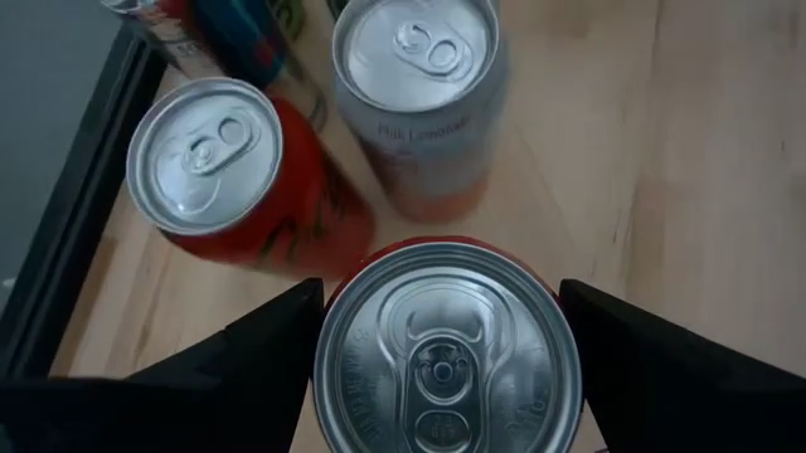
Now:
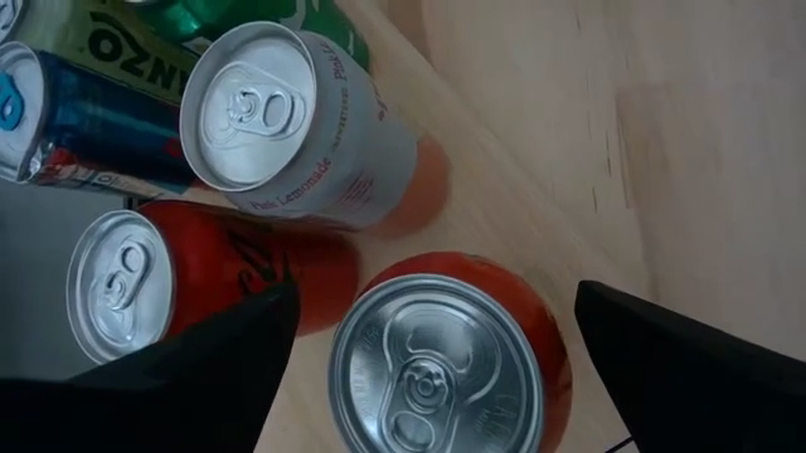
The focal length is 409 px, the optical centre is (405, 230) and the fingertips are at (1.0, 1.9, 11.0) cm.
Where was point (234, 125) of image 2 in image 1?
[396, 49]
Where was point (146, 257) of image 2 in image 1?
[249, 136]
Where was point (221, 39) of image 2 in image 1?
out of view
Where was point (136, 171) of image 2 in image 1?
[223, 55]
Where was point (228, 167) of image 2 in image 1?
[365, 82]
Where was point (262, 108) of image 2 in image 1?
[430, 48]
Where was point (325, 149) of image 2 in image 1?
[476, 106]
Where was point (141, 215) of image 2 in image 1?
[263, 95]
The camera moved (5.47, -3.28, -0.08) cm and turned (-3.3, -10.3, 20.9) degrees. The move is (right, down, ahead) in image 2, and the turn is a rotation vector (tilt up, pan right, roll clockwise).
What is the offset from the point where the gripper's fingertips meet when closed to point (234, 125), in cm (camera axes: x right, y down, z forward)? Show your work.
Match in image 1: (396, 49)
Lens distortion: small
With the camera's turn undone = (396, 49) rotated by (3.3, 10.3, -20.9) degrees = (399, 23)
Disparity in x = 399 − 234 = 165 px
Pixels from centre = 399 − 405 = -6 px
Depth = (focal length × move right − pixels from centre × move ahead) ÷ disparity = (409 × 5.47 − (-6) × (-0.08)) ÷ 165 = (2237.23 − 0.48) ÷ 165 = 2236.75 ÷ 165 = 13.6 cm
Right of the camera = (x − centre x) × depth ÷ focal length = (234 − 405) × 13.6 ÷ 409 = -5.7 cm
Down from the camera = (y − centre y) × depth ÷ focal length = (125 − 230) × 13.6 ÷ 409 = -3.5 cm
From the fingertips = (right, down, depth) − fingertips = (-5.7, -3.5, 13.6) − (1.0, 1.9, 11.0) = (-6.7, -5.4, 2.6) cm
Is that point where the fingertips would close? no
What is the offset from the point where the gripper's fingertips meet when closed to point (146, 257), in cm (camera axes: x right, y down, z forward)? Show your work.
Match in image 1: (249, 136)
Lens distortion: small
With the camera's turn undone = (249, 136) rotated by (3.3, 10.3, -20.9) degrees = (300, 164)
Disparity in x = 300 − 146 = 154 px
Pixels from centre = 300 − 405 = -105 px
Depth = (focal length × move right − pixels from centre × move ahead) ÷ disparity = (409 × 5.47 − (-105) × (-0.08)) ÷ 154 = (2237.23 − 8.4) ÷ 154 = 2228.83 ÷ 154 = 14.5 cm
Right of the camera = (x − centre x) × depth ÷ focal length = (146 − 405) × 14.5 ÷ 409 = -9.2 cm
Down from the camera = (y − centre y) × depth ÷ focal length = (257 − 230) × 14.5 ÷ 409 = 1.0 cm
From the fingertips = (right, down, depth) − fingertips = (-9.2, 1.0, 14.5) − (1.0, 1.9, 11.0) = (-10.2, -0.9, 3.5) cm
Is that point where the fingertips would close? no
